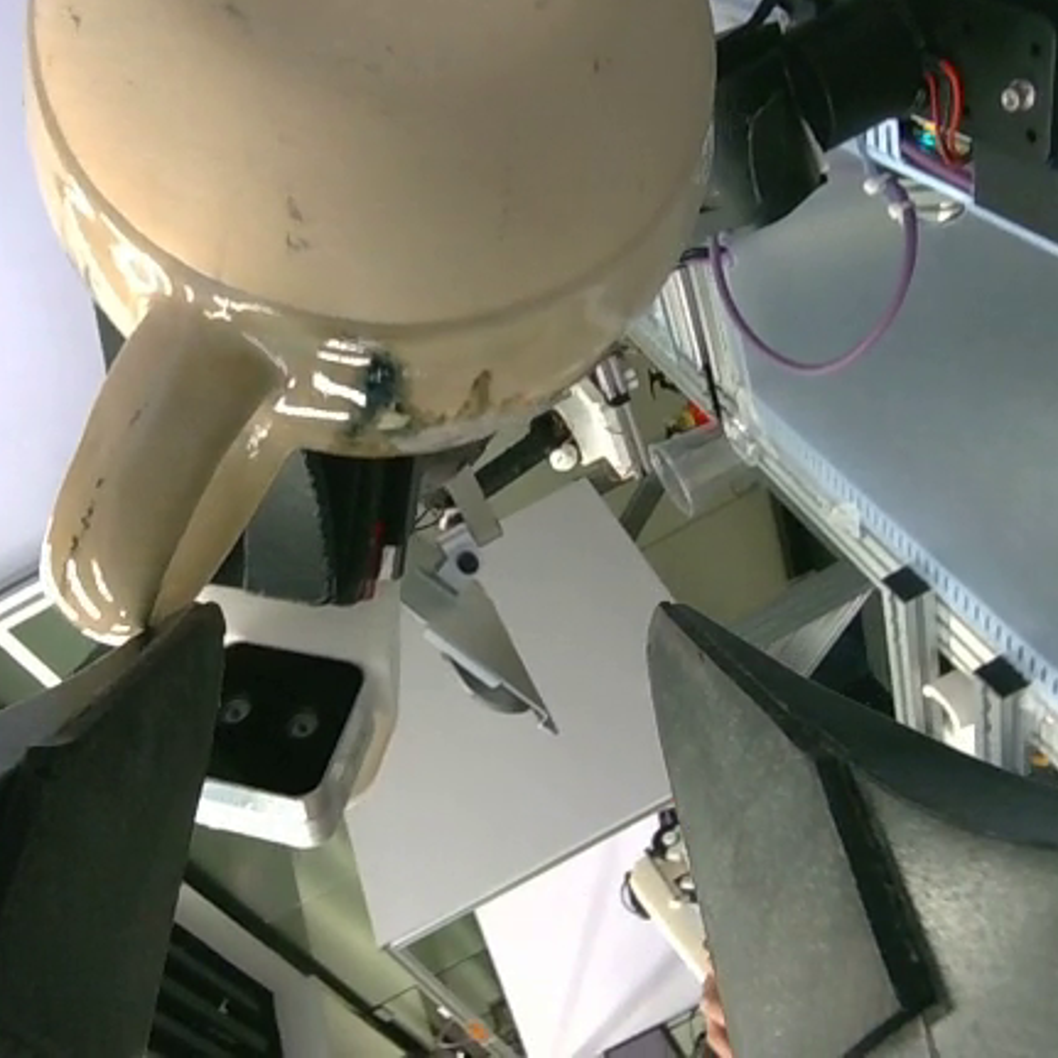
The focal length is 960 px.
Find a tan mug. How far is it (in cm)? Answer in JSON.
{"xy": [371, 131], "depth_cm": 10.5}
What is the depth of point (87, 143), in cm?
11.2
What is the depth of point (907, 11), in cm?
45.4
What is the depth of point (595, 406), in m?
1.45
